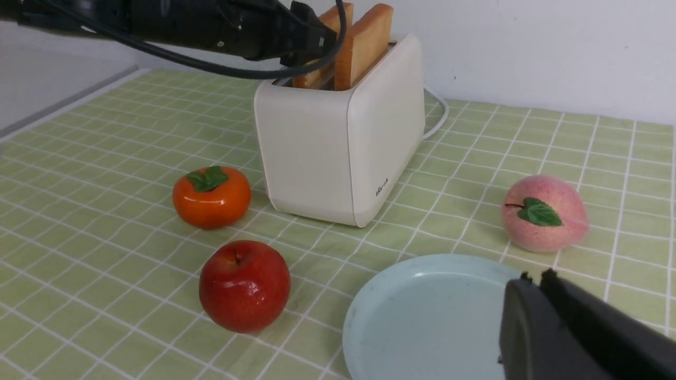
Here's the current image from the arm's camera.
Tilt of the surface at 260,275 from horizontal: 41 deg
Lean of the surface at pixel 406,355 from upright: 90 deg
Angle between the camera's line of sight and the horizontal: 33 deg
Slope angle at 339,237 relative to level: 0 deg
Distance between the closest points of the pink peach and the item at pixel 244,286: 21.5 cm
